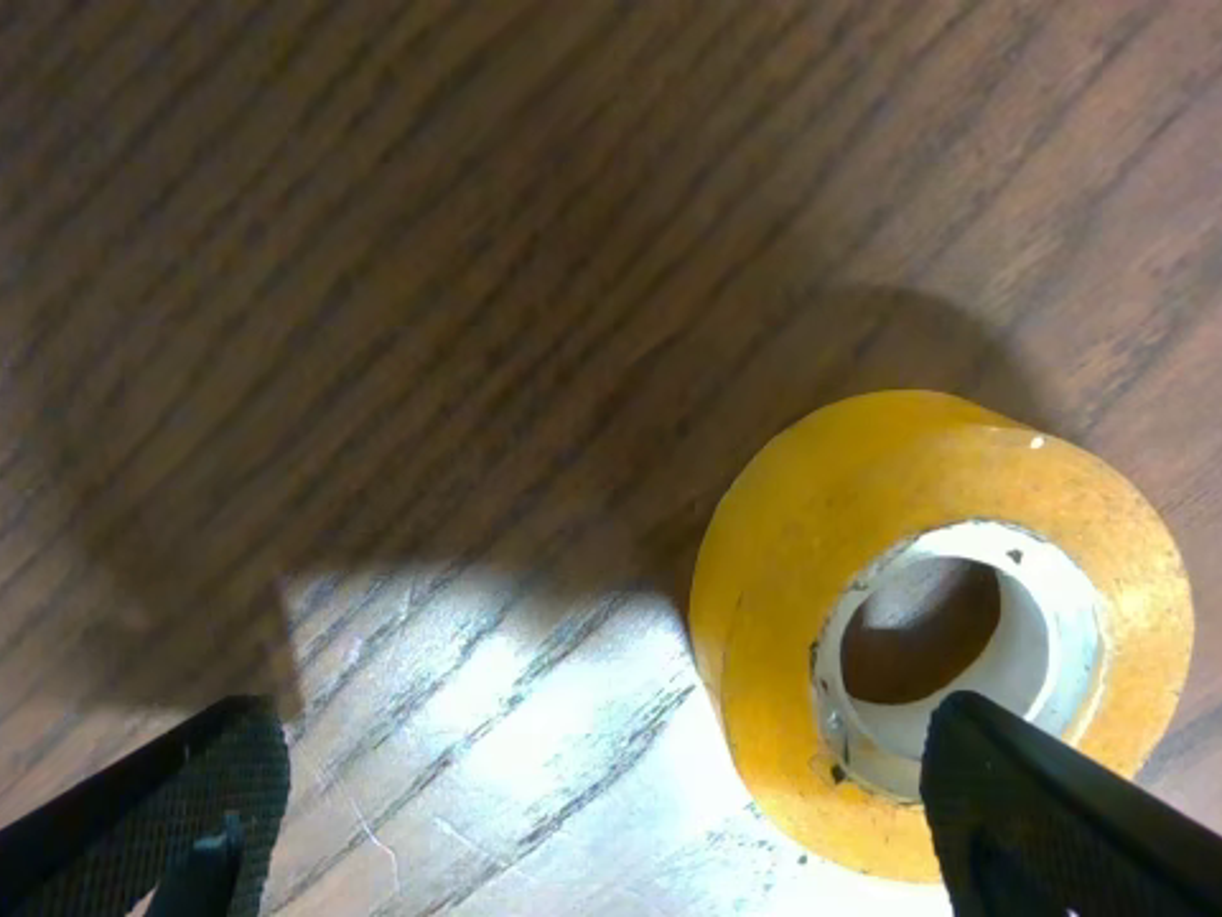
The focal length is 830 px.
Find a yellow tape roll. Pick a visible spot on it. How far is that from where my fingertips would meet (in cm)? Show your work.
Where the fingertips would meet: pixel (604, 758), depth ≈ 9.5 cm
Yellow tape roll: pixel (905, 480), depth ≈ 8.4 cm
Forward = object depth - fingertip depth = 8.4 - 9.5 = -1.1 cm
Right of the fingertips ≈ 3.1 cm
Down from the fingertips ≈ -3.2 cm
Distance = √(forward² + right² + down²) = √((-1.1)² + 3.1² + (-3.2)²) = 4.6 cm
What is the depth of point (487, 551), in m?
0.10
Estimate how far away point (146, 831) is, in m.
0.06
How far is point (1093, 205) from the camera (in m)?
0.10
